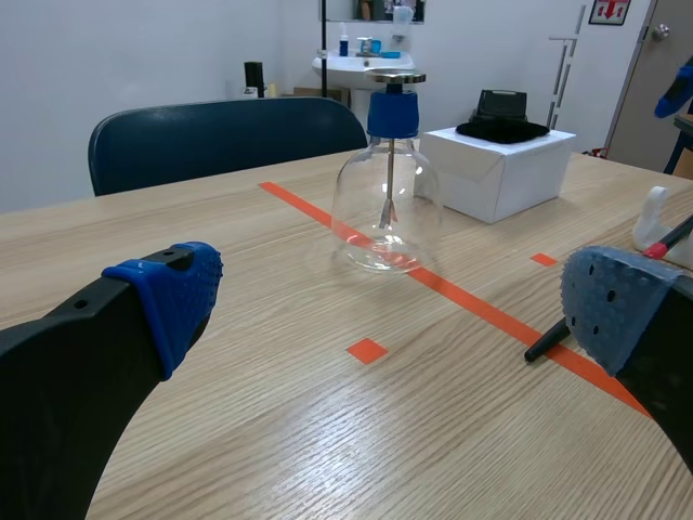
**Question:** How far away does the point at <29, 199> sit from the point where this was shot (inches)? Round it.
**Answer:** 66

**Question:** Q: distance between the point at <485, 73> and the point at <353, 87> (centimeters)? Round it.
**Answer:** 102

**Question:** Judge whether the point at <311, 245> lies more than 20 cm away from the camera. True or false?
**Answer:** true

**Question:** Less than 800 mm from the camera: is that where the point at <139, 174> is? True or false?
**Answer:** true

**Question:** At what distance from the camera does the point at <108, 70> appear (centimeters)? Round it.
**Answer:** 168

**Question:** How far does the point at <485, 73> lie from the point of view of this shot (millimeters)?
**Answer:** 2480

